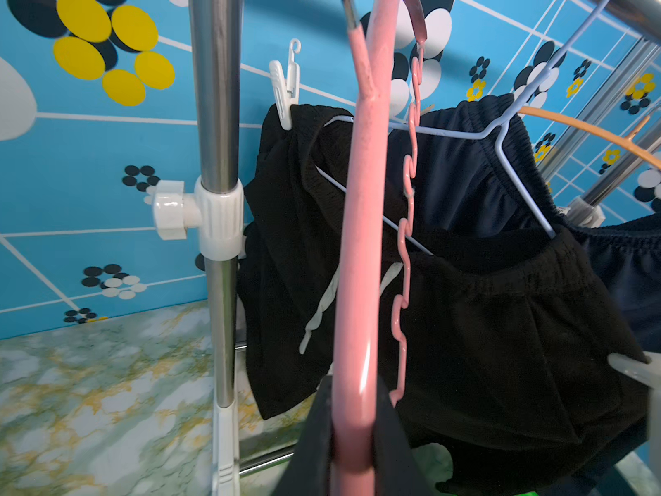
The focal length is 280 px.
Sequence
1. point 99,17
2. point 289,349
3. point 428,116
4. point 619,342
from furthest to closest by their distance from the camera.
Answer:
1. point 289,349
2. point 428,116
3. point 99,17
4. point 619,342

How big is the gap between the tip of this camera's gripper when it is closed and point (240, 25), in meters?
0.14

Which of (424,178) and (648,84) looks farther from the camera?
(648,84)

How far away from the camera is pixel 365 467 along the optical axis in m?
0.07

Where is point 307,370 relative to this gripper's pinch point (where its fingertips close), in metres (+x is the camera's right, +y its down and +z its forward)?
(-0.039, 0.130, 0.342)

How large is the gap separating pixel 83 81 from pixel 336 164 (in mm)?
246

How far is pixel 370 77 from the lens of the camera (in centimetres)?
8.4

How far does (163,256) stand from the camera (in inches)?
17.74

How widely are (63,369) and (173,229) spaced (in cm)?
44.0

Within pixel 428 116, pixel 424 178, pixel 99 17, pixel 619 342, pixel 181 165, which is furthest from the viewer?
pixel 181 165

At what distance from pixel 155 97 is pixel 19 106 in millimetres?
107

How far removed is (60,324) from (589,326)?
0.67 meters

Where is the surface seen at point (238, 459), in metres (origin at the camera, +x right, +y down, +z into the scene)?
(-0.121, 0.263, 0.393)

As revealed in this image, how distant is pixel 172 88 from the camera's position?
0.966ft

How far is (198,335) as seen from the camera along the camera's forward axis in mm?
511

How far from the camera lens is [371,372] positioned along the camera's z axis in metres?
0.07

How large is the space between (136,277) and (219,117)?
0.42 m

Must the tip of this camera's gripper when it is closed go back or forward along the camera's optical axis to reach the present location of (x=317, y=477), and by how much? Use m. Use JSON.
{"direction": "back", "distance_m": 0.037}

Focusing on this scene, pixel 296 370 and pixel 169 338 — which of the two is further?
pixel 169 338

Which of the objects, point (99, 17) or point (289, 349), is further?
point (289, 349)

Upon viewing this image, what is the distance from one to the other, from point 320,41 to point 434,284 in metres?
0.29

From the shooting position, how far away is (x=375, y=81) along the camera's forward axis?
0.09m

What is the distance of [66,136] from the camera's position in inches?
11.52

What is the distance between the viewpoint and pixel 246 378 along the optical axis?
19.28 inches

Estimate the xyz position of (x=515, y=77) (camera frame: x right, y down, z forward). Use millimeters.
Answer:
(335, -287, 466)

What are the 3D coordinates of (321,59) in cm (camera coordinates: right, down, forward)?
(-1.0, -21.5, 32.8)

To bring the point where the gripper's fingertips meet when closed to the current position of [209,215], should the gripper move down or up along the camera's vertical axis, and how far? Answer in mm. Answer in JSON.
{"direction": "up", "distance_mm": 64}
